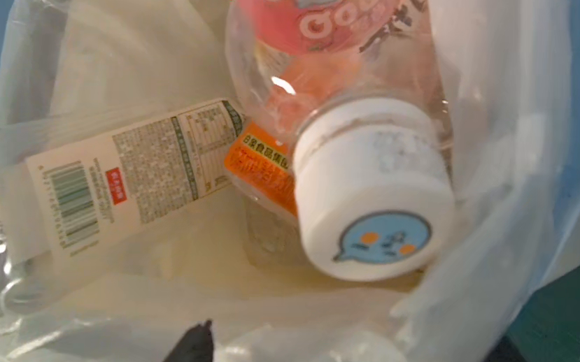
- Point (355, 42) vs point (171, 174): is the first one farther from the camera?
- No.
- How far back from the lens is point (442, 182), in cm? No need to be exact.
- 9 cm.
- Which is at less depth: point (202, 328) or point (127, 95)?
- Point (202, 328).
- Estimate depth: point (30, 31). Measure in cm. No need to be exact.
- 24 cm.
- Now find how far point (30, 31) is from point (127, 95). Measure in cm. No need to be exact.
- 6 cm.
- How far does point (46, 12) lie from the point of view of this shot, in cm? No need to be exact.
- 24 cm.
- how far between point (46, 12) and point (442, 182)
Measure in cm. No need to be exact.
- 23 cm.
